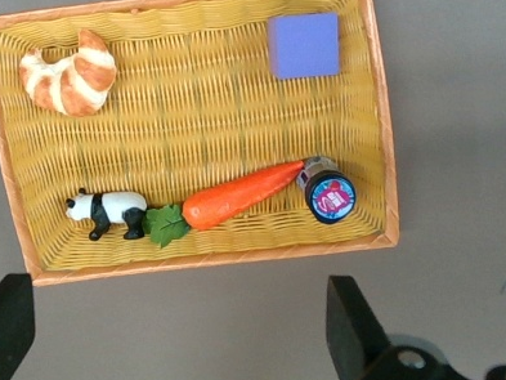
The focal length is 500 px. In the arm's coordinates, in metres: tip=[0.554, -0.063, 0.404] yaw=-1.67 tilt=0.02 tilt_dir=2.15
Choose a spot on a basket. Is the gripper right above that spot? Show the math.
Basket: pixel (197, 116)
Spot straight below the gripper: (207, 136)
Offset right in the image ≈ -0.010 m
Offset up in the image ≈ 0.022 m
Image right, in the arm's axes = (cos(yaw), sin(yaw)) = (cos(-1.67), sin(-1.67)) = (-0.099, -0.995)
Image up, in the arm's axes = (-sin(yaw), cos(yaw)) = (0.995, -0.099)
Move = offset right × image right + offset up × image up = -0.010 × (-0.099, -0.995) + 0.022 × (0.995, -0.099) = (0.023, 0.008) m
Target = tip + move = (0.554, -0.063) + (0.023, 0.008) = (0.577, -0.055) m
Distance to move = √(0.023² + 0.008²) = 0.024 m
Lined up (within 0.02 m)? 0.024 ≥ 0.02, so no
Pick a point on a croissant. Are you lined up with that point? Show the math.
Croissant: pixel (71, 85)
Spot straight below the gripper: (207, 136)
Offset right in the image ≈ -0.137 m
Offset up in the image ≈ 0.062 m
Image right, in the arm's axes = (cos(yaw), sin(yaw)) = (cos(-1.67), sin(-1.67)) = (-0.099, -0.995)
Image up, in the arm's axes = (-sin(yaw), cos(yaw)) = (0.995, -0.099)
Move = offset right × image right + offset up × image up = -0.137 × (-0.099, -0.995) + 0.062 × (0.995, -0.099) = (0.075, 0.130) m
Target = tip + move = (0.554, -0.063) + (0.075, 0.130) = (0.629, 0.067) m
Distance to move = √(0.075² + 0.130²) = 0.150 m
Lined up (within 0.02 m)? 0.150 ≥ 0.02, so no
